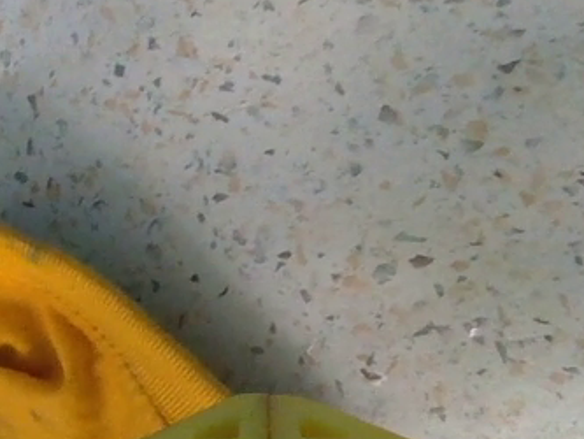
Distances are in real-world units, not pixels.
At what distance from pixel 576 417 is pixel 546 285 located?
2.1 centimetres

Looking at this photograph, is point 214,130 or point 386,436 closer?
point 386,436

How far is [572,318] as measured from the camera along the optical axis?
0.107 metres

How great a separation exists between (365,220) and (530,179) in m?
0.027

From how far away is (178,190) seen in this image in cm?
12.7

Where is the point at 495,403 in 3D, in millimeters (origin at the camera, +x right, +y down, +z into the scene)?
(33, 29, 114)

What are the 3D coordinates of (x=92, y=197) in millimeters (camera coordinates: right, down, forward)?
(-39, -4, 134)

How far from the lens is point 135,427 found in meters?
0.133

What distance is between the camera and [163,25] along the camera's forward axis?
122 millimetres

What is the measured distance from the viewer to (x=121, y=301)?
0.406 ft

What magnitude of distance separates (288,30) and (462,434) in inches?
2.87

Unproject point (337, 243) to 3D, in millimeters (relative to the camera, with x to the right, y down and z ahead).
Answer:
(8, 4, 118)

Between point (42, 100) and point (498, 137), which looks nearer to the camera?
point (498, 137)

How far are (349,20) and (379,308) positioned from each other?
4.8cm

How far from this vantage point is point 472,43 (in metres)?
0.105

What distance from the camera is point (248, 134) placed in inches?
4.72

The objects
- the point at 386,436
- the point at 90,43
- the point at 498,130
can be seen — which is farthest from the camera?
the point at 90,43

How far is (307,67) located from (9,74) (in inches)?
2.51

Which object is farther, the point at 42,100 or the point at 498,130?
the point at 42,100

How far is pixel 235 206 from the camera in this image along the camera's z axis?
123 millimetres

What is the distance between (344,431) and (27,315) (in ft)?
0.258

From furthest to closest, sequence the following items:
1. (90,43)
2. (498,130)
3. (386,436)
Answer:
(90,43), (498,130), (386,436)

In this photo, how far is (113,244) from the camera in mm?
134
